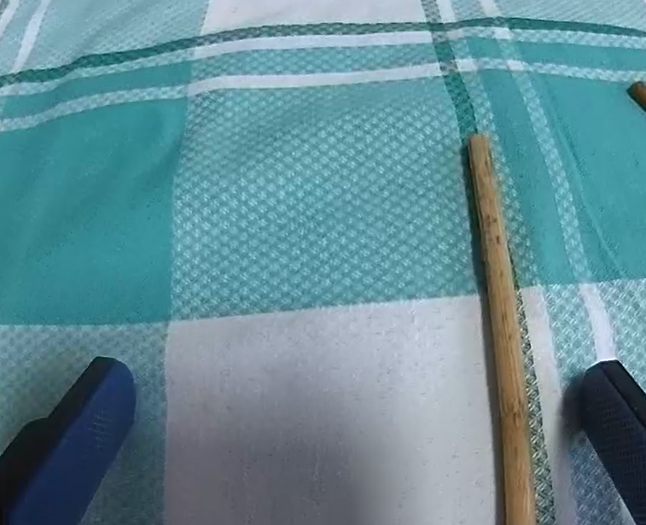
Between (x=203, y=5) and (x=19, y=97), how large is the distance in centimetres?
7.3

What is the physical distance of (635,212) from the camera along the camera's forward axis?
4.88 inches

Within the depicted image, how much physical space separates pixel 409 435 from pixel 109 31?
16.2 centimetres

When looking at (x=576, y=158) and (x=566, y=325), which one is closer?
(x=566, y=325)

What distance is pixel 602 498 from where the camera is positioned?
0.310 ft

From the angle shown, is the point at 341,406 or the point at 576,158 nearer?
the point at 341,406

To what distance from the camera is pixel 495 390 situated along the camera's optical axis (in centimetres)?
10.7

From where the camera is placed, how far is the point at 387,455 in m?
0.103

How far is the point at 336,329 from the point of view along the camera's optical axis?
0.115m

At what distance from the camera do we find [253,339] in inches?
4.53

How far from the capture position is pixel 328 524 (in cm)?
9.7

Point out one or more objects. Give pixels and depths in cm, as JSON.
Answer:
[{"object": "teal checked cloth", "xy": [104, 165], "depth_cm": 13.8}]

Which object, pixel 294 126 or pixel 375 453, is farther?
pixel 294 126

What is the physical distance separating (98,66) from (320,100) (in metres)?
0.079

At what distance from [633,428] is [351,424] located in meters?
0.056

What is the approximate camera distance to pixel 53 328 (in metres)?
0.118

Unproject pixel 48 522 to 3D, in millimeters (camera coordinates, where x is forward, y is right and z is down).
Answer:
(70, -45, 43)

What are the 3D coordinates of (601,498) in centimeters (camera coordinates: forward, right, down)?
(9.4, 5.9, 5.2)
